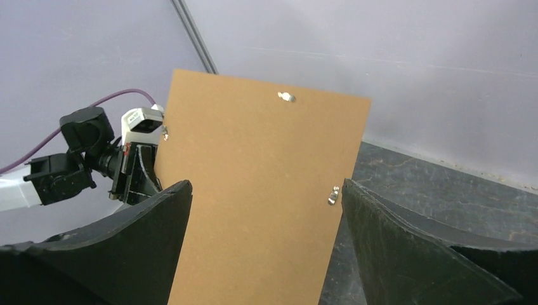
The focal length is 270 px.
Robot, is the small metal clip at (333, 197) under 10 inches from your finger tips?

yes

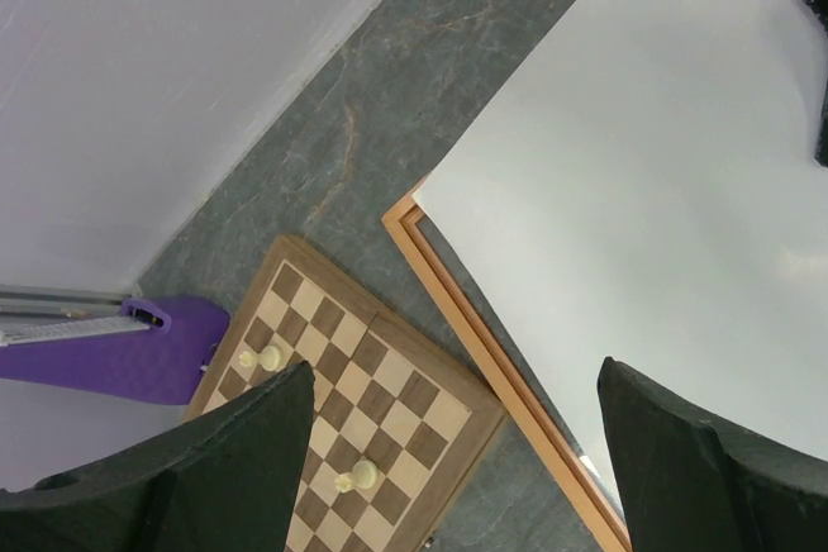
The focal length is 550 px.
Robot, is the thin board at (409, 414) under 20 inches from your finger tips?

yes

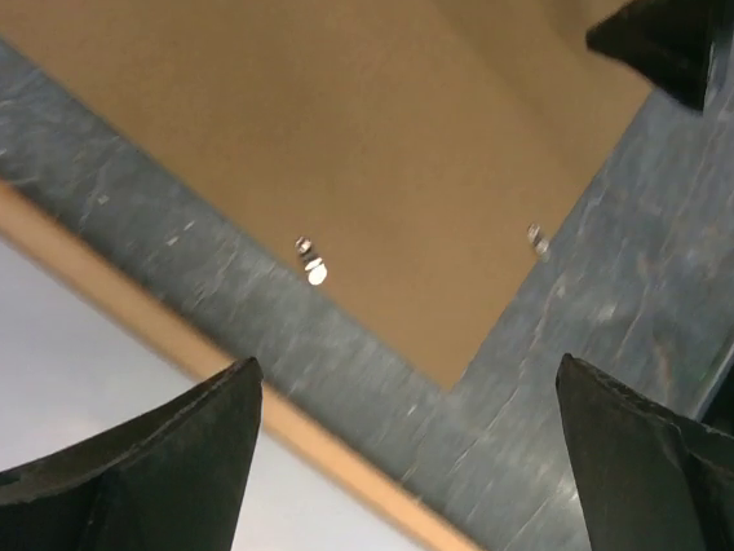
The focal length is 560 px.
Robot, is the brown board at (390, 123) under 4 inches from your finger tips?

no

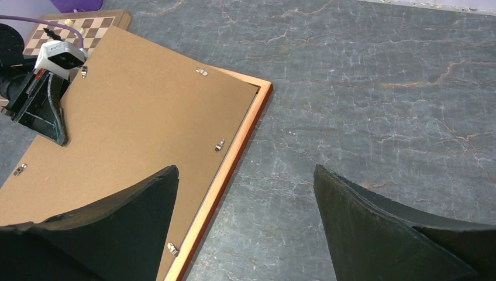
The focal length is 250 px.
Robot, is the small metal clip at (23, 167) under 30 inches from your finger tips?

yes

